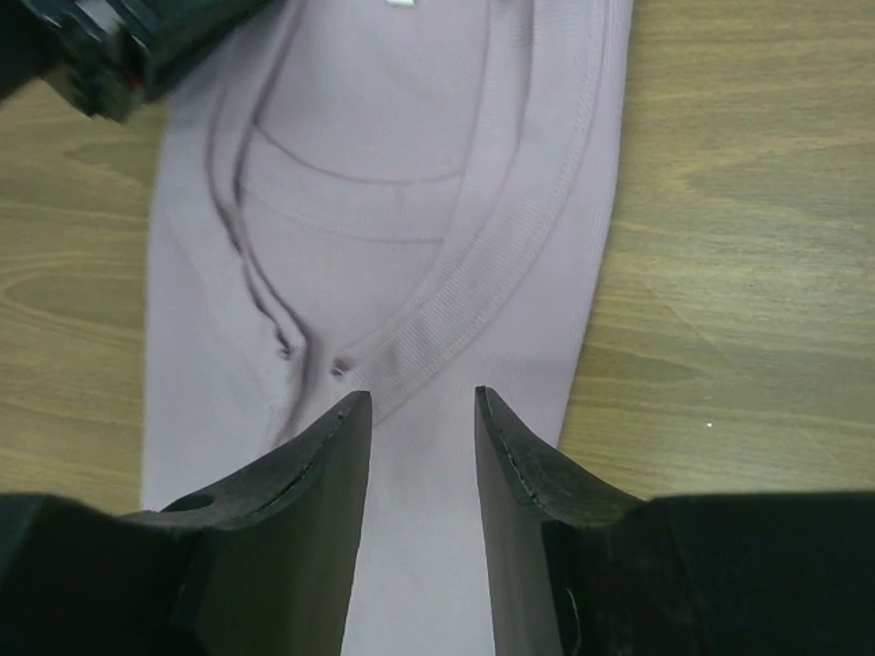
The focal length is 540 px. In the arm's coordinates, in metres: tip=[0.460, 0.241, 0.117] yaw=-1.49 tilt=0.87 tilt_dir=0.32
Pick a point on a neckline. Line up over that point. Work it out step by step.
Neckline: at (487, 252)
Spot straight below the gripper: (481, 369)
Error right in the picture ≈ 0.003 m
Error up in the picture ≈ 0.049 m
Picture right, in the arm's axes = (cos(yaw), sin(yaw)) = (cos(-1.49), sin(-1.49)) = (0.081, -0.997)
Picture up, in the arm's axes = (-sin(yaw), cos(yaw)) = (0.997, 0.081)
Move = error right × picture right + error up × picture up = 0.003 × (0.081, -0.997) + 0.049 × (0.997, 0.081) = (0.049, 0.001) m
Target = tip + move = (0.460, 0.241) + (0.049, 0.001) = (0.509, 0.242) m
Length of the move = √(0.049² + 0.001²) = 0.049 m
Lined up to begin with (within 0.02 m)? 0.049 ≥ 0.02, so no
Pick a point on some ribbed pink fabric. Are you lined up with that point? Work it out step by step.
Ribbed pink fabric: at (384, 197)
Spot straight below the gripper: (481, 369)
Error right in the picture ≈ -0.040 m
Error up in the picture ≈ 0.073 m
Picture right, in the arm's axes = (cos(yaw), sin(yaw)) = (cos(-1.49), sin(-1.49)) = (0.081, -0.997)
Picture up, in the arm's axes = (-sin(yaw), cos(yaw)) = (0.997, 0.081)
Move = error right × picture right + error up × picture up = -0.040 × (0.081, -0.997) + 0.073 × (0.997, 0.081) = (0.070, 0.046) m
Target = tip + move = (0.460, 0.241) + (0.070, 0.046) = (0.530, 0.287) m
Length of the move = √(0.070² + 0.046²) = 0.084 m
Lined up (within 0.02 m)? 0.084 ≥ 0.02, so no
